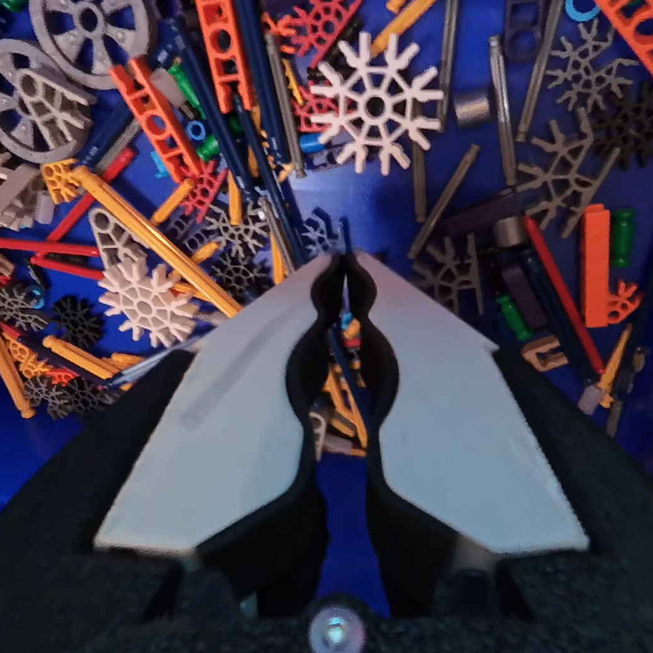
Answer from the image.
1. Which is further off, the spot at x=354, y=555 or the spot at x=391, y=128?
the spot at x=354, y=555
2. Need depth of the spot at x=363, y=357 from the camera.
10.8 cm
3. Which is farther from the spot the photo was taken from, the spot at x=190, y=285 or the spot at x=464, y=237?
the spot at x=190, y=285
4. Estimate how far the spot at x=202, y=97 lies from the spot at x=354, y=555 in the physical scene.
15.9 cm
5. please estimate depth for the spot at x=287, y=216
16.7 cm
6. How far is the spot at x=363, y=357 away from the spot at x=190, y=285?
10.6 cm
